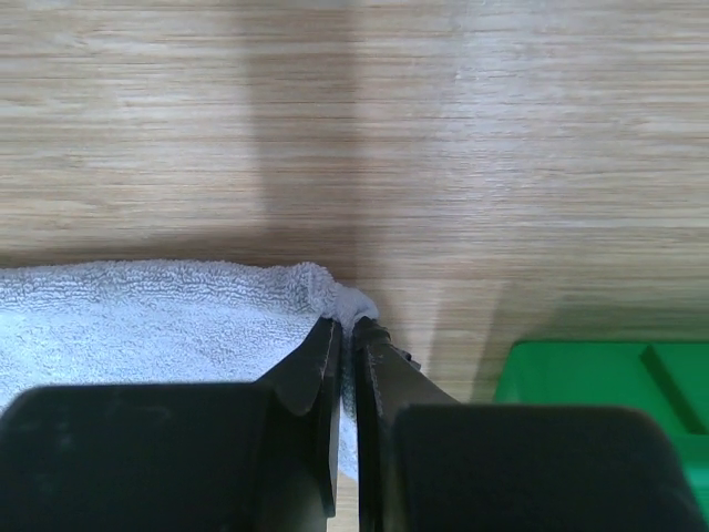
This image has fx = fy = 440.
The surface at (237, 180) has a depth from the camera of 13.6 centimeters.
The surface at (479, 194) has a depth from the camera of 13.8 centimeters.
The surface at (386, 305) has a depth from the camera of 17.0 centimeters.
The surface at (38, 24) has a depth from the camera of 10.8 centimeters.
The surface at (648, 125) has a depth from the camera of 12.3 centimeters.
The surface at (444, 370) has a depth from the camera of 19.7 centimeters.
